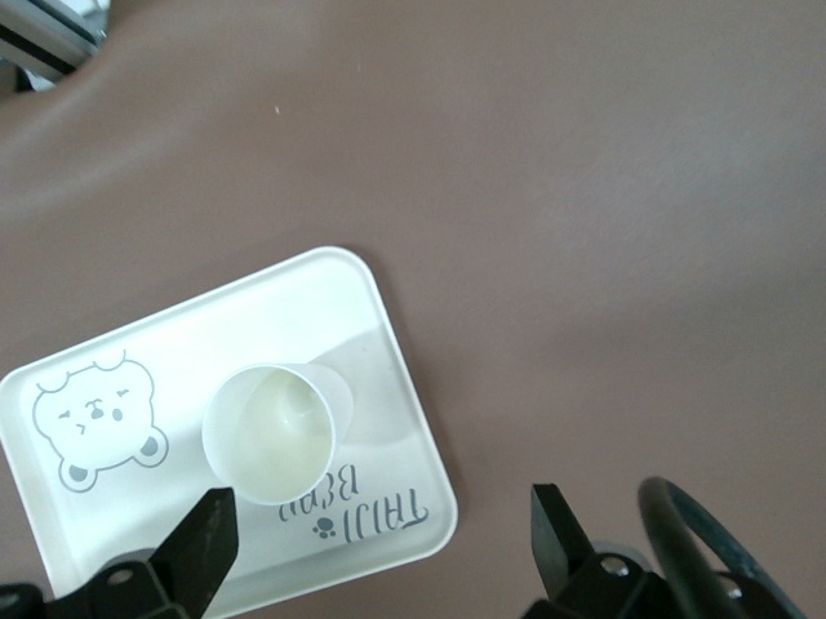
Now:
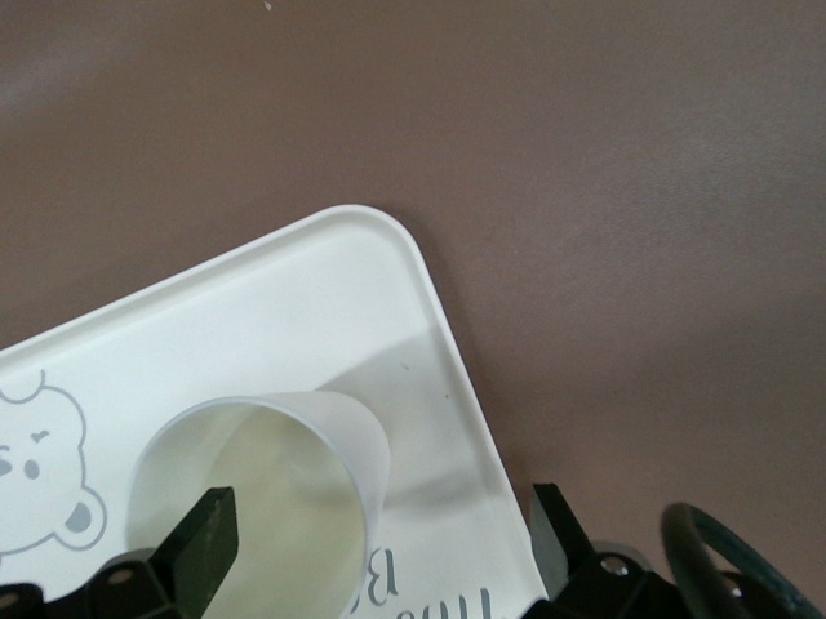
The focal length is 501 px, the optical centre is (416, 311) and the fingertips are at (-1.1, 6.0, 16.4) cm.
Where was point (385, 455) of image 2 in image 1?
[350, 403]
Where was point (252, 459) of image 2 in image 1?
[267, 405]
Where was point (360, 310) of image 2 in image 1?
[336, 313]
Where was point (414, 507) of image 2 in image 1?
[369, 437]
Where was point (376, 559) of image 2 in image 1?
[344, 471]
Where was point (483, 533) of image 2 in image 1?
[412, 455]
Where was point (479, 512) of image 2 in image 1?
[410, 442]
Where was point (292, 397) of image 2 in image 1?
[294, 366]
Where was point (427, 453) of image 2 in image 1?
[377, 402]
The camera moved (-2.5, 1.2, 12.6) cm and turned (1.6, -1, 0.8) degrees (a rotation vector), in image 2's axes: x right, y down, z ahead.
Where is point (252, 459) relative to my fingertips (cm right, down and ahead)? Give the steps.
In image 1: (267, 405)
Lens distortion: small
With the camera's turn undone = (267, 405) rotated by (-1.6, 1, -0.8) degrees = (277, 421)
Shift in y = 421 - 459 = -38 px
Pixels from centre = 421 - 311 = 110 px
Depth = (focal length * move down - pixels from centre * move ahead) / shift = (501 * 1.2 - 110 * 12.6) / (-38) = (601.2 - 1386) / (-38) = -784.8 / (-38) = 20.7 cm
Right of the camera = (x - centre x) * depth / focal length = (252 - 416) * 20.7 / 501 = -6.8 cm
Down from the camera = (y - centre y) * depth / focal length = (459 - 311) * 20.7 / 501 = 6.1 cm
Offset = (right, down, depth) - fingertips = (-6.8, 6.1, 20.7) - (-1.1, 6.0, 16.4) = (-5.7, 0.1, 4.3) cm
Would the fingertips close on that exact spot? no
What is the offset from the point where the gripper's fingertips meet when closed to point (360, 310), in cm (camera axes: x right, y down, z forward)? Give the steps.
In image 1: (336, 313)
Lens distortion: small
With the camera's turn undone = (336, 313) rotated by (-1.6, 1, -0.8) degrees = (345, 328)
Shift in y = 328 - 310 = 18 px
Pixels from centre = 328 - 311 = 17 px
Depth = (focal length * move down - pixels from centre * move ahead) / shift = (501 * 1.2 - 17 * 12.6) / 18 = (601.2 - 214.2) / 18 = 387 / 18 = 21.5 cm
Right of the camera = (x - centre x) * depth / focal length = (360 - 416) * 21.5 / 501 = -2.4 cm
Down from the camera = (y - centre y) * depth / focal length = (310 - 311) * 21.5 / 501 = 0.0 cm
Offset = (right, down, depth) - fingertips = (-2.4, 0.0, 21.5) - (-1.1, 6.0, 16.4) = (-1.3, -6.0, 5.1) cm
Would the fingertips close on that exact spot? no
